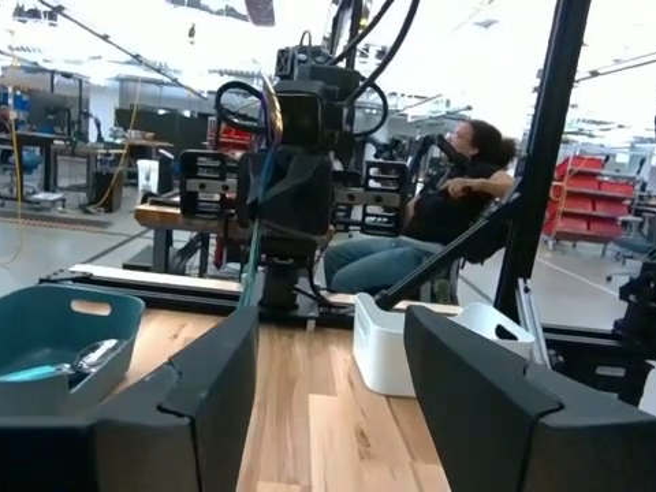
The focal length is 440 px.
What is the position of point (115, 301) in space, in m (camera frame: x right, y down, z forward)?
(-0.245, 0.064, 0.492)

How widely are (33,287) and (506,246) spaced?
2.125ft

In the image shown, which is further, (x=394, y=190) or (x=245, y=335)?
(x=394, y=190)

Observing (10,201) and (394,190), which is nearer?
(394,190)

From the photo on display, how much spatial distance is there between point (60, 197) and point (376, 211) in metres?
5.572

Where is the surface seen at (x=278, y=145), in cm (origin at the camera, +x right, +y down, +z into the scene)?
(-4.0, -7.9, 34.9)

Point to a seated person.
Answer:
(447, 205)

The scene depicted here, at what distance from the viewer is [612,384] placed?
2.374ft

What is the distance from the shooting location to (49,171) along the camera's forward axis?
495.7cm

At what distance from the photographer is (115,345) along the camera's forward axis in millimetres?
461

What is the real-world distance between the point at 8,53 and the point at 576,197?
6480 mm

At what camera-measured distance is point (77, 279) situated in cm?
71.5

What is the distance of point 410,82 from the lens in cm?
454.1

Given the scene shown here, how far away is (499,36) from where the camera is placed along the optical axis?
14.118 feet

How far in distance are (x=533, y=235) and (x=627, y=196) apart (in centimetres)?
540.9

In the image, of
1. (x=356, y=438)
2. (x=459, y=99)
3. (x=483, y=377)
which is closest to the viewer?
(x=483, y=377)

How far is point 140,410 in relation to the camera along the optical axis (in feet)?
0.184

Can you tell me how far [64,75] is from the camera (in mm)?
4623
